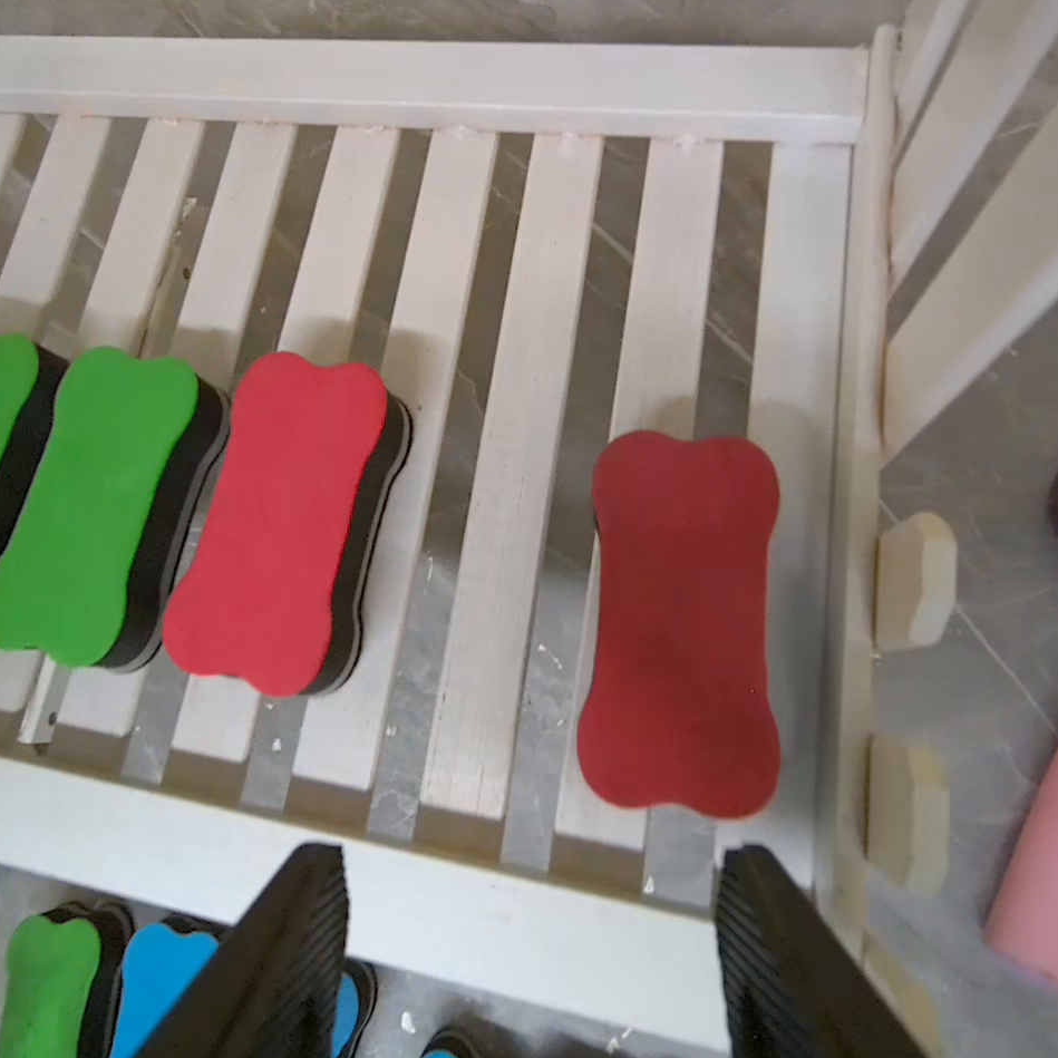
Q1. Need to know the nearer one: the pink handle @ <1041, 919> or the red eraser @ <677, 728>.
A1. red eraser

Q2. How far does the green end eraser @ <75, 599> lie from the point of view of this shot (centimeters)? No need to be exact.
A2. 17

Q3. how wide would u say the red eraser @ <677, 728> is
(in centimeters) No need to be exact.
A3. 3

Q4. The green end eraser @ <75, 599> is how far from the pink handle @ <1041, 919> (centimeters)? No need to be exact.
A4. 29

